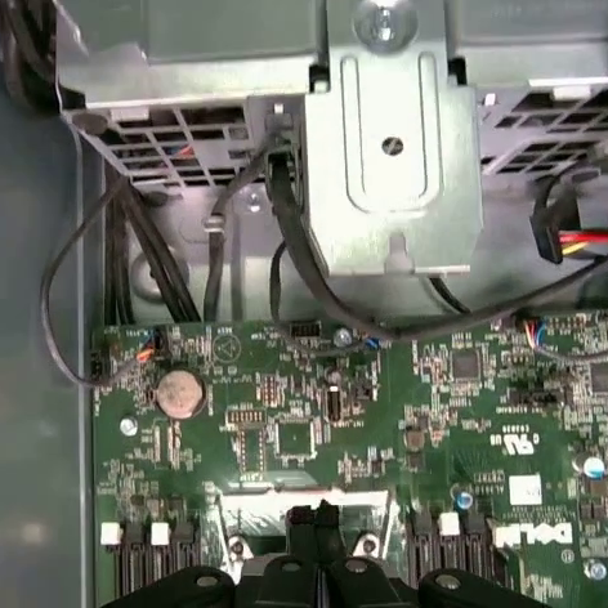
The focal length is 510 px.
Suppose a lens blur is added that grows stronger with distance from the camera. Which of the silver drive cage or the coin battery located at (180,394) would be more blurred? -> The coin battery.
Towing the silver drive cage and the coin battery located at (180,394) away from the lens together, is the silver drive cage the trailing one? -> Yes.
Would the coin battery located at (180,394) have to move rightward in the image to sit directly above or below the silver drive cage? -> Yes.
Which direction, left or right in the image, do you nudge the coin battery located at (180,394) to move it nearer the silver drive cage? -> Right.
